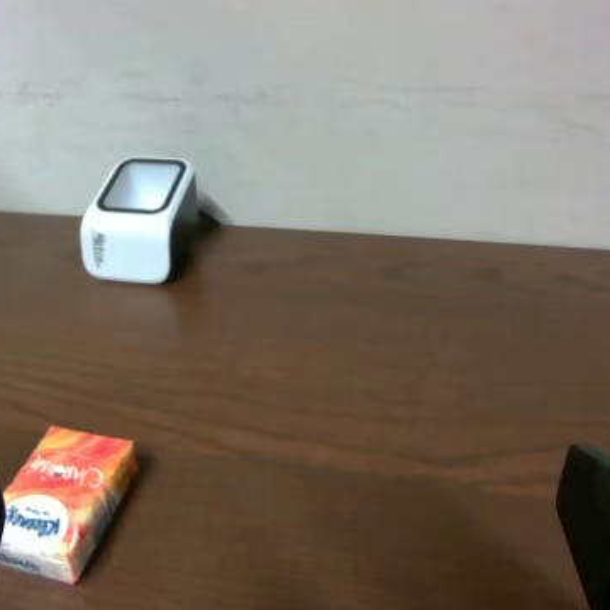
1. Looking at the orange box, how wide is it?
The real-world width of the orange box is close to 0.052 m.
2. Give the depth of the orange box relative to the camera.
Relative to the camera, the orange box sits at a depth of 0.273 m.
